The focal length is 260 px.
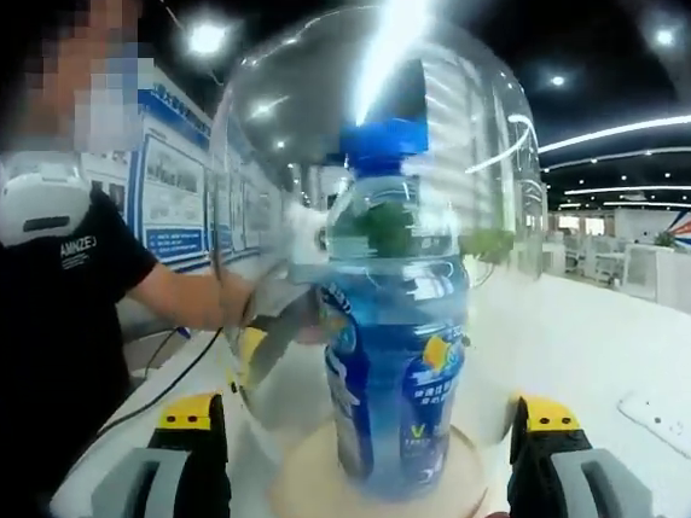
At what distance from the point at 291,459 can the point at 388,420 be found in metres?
0.113

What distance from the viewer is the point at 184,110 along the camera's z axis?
194.6 cm

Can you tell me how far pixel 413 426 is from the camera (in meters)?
0.092

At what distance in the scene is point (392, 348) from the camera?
0.088m

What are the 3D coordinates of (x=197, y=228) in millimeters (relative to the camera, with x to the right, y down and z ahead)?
(-1677, -364, 2535)

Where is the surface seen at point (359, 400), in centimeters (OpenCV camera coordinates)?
(0.5, 5.9, 9.6)

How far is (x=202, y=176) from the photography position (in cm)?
260.3

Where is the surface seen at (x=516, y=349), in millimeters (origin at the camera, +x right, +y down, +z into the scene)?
(256, 134, 305)

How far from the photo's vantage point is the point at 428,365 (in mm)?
88

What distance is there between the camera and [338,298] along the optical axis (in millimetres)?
95

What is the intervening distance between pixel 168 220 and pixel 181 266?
482mm

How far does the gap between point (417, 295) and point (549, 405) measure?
7.4cm

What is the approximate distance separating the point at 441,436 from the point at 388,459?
0.029 meters

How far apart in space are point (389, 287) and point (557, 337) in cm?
42.7

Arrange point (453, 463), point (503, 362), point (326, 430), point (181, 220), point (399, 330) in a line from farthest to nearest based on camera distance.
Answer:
point (181, 220)
point (503, 362)
point (326, 430)
point (453, 463)
point (399, 330)

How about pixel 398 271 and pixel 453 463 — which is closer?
pixel 398 271

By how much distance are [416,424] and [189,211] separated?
286.9cm

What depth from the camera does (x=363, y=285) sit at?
0.092 metres

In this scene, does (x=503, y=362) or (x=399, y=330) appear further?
(x=503, y=362)

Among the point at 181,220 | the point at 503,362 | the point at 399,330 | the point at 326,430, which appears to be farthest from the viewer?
the point at 181,220

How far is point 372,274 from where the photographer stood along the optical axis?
92 mm

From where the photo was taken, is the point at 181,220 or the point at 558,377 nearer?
the point at 558,377

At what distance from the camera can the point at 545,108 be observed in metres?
2.096
